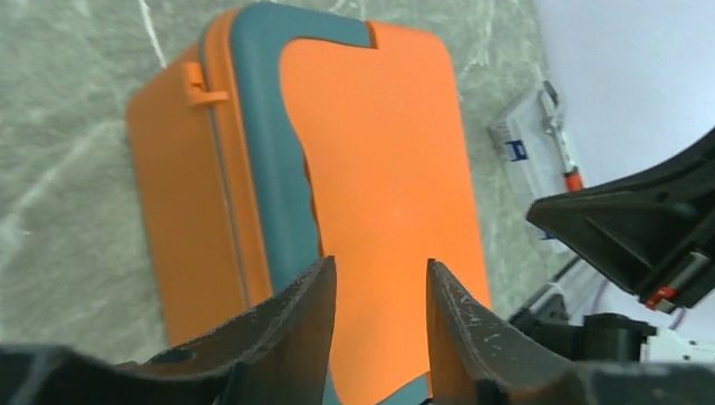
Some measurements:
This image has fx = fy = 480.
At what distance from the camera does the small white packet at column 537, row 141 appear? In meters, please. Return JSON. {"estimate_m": 0.596}
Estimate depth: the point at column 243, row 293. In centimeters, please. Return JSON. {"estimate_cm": 22.7}
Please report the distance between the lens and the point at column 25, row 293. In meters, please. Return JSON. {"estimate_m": 0.278}
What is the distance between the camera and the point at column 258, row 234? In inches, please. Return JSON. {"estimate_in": 8.4}
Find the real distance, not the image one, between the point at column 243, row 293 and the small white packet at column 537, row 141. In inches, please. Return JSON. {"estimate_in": 18.9}
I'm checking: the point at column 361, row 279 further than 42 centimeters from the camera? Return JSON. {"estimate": false}
